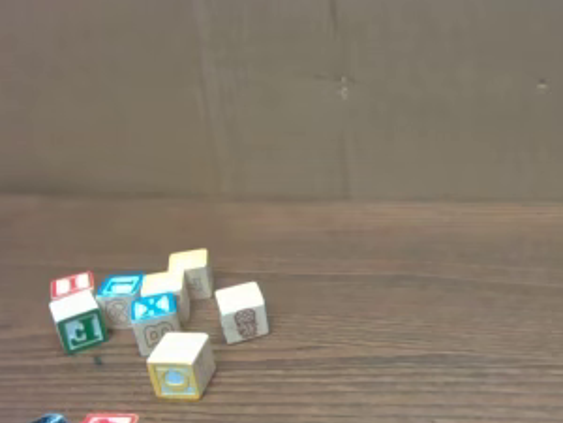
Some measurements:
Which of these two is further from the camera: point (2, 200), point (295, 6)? point (2, 200)
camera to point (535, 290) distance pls 17.6 inches
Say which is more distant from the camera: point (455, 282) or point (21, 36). point (21, 36)
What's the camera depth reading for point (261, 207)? 26.2 inches
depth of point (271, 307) 19.0 inches
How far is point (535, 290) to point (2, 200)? 25.1 inches
